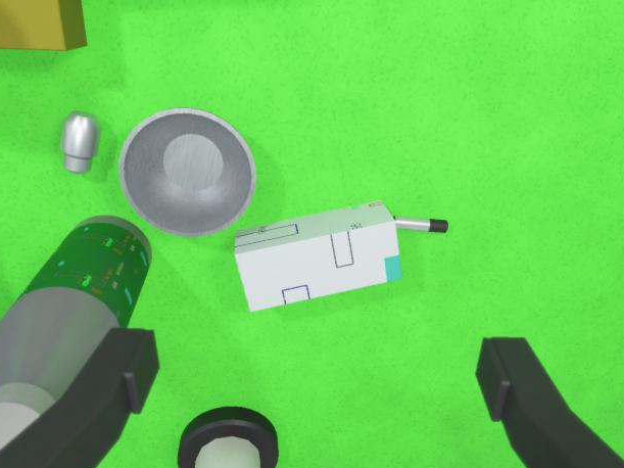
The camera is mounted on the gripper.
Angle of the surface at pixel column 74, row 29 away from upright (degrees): 0 deg
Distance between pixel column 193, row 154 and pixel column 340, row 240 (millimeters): 120 mm
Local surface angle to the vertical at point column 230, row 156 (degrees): 49 deg
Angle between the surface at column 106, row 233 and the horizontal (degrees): 90 deg
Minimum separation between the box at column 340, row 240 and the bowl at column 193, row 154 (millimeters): 16 mm
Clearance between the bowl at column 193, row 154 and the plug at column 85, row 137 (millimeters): 22 mm
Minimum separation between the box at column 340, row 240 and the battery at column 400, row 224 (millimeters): 5 mm
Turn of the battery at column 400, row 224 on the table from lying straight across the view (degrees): 8 deg
